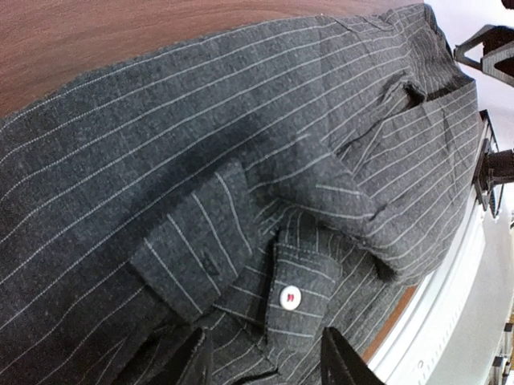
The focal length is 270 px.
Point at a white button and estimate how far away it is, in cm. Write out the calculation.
Position in the image: (288, 297)
Opposite edges: (290, 285), (290, 310)
Span in pixels = 310 − 285 = 25 px
Physical span ≈ 1.3 cm
Depth = focal length × physical span ÷ span in pixels = 270 × 1.3 ÷ 25 = 14.0 cm
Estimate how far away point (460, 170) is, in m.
0.221
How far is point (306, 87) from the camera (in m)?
0.162
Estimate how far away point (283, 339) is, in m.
0.127
